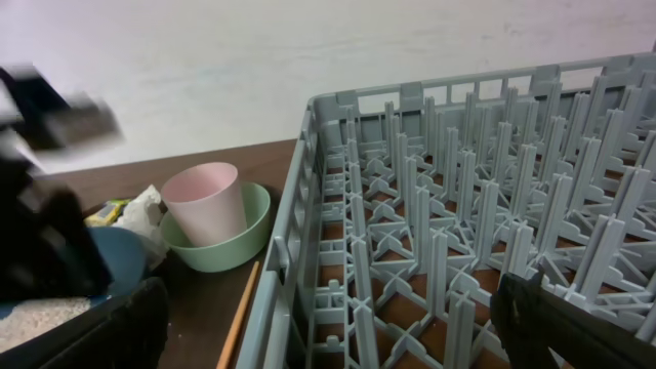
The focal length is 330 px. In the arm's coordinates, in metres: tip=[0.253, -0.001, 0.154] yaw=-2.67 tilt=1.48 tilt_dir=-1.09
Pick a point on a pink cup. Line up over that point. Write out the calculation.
Pink cup: at (205, 200)
Where the gripper would land: below the picture
Offset right in the picture: about -0.120 m
Offset up in the picture: about 0.185 m
Picture right, in the arm's axes = (cos(yaw), sin(yaw)) = (cos(-2.67), sin(-2.67)) = (-0.891, -0.454)
Picture up, in the arm's axes = (-sin(yaw), cos(yaw)) = (0.454, -0.891)
Move = offset right * picture right + offset up * picture up = -0.120 * (-0.891, -0.454) + 0.185 * (0.454, -0.891) = (0.191, -0.110) m
Target = tip + move = (0.253, -0.001) + (0.191, -0.110) = (0.444, -0.111) m
Distance to move = sqrt(0.191^2 + (-0.110)^2) = 0.220 m
Already lined up (within 0.02 m)? 0.220 >= 0.02, so no
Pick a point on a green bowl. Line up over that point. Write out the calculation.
Green bowl: at (221, 251)
Where the gripper would land: below the picture
Offset right in the picture: about -0.120 m
Offset up in the picture: about 0.174 m
Picture right, in the arm's axes = (cos(yaw), sin(yaw)) = (cos(-2.67), sin(-2.67)) = (-0.891, -0.454)
Picture up, in the arm's axes = (-sin(yaw), cos(yaw)) = (0.454, -0.891)
Move = offset right * picture right + offset up * picture up = -0.120 * (-0.891, -0.454) + 0.174 * (0.454, -0.891) = (0.186, -0.101) m
Target = tip + move = (0.253, -0.001) + (0.186, -0.101) = (0.439, -0.102) m
Distance to move = sqrt(0.186^2 + (-0.101)^2) = 0.212 m
Already lined up (within 0.02 m)? 0.212 >= 0.02, so no
